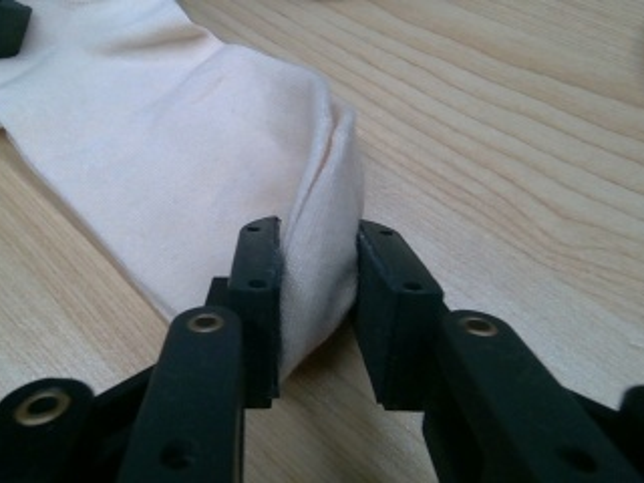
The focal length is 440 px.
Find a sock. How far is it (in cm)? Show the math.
Position in the image: (184, 135)
Edges: (98, 236), (258, 53)
Span in the image = √((258 - 98)² + (236 - 53)²) = 243 px
Physical span ≈ 7.5 cm
Distance = focal length × physical span / span in the image = 440 × 7.5 / 243 = 13.6 cm
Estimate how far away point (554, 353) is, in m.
0.102
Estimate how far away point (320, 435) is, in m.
0.097
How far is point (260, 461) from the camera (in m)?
0.095
